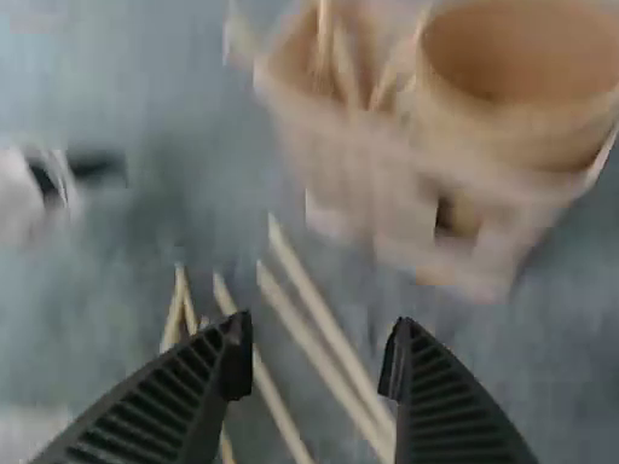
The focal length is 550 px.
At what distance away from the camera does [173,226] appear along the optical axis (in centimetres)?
40.7

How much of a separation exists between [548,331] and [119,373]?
27.7 centimetres

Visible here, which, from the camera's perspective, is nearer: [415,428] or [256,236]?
[415,428]

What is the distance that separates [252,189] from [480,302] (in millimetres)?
177

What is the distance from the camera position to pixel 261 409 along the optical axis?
1.165 feet

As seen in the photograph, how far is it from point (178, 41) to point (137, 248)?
0.651 feet

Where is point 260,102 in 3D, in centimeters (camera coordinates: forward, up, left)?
(44.0, 10.5, 4.0)

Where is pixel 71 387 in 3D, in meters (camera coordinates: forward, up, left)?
(0.376, -0.108, 0.165)

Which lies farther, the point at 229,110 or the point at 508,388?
the point at 229,110

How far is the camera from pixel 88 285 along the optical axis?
0.399 metres

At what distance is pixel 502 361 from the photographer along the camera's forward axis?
0.338m

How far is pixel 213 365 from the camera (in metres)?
0.107

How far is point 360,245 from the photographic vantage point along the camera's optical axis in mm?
378

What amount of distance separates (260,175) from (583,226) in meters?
0.218

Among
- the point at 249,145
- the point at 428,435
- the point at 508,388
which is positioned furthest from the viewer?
the point at 249,145

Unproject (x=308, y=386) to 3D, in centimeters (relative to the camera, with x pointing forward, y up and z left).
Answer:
(35.6, -9.9, 0.1)

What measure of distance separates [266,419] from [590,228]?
235 mm

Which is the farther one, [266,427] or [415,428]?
[266,427]

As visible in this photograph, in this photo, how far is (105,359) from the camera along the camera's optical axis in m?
0.377

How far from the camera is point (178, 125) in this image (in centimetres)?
44.7

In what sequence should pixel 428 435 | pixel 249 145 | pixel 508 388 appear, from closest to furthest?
pixel 428 435, pixel 508 388, pixel 249 145

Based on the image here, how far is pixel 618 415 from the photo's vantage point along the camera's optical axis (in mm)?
320

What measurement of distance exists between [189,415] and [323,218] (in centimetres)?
30.1
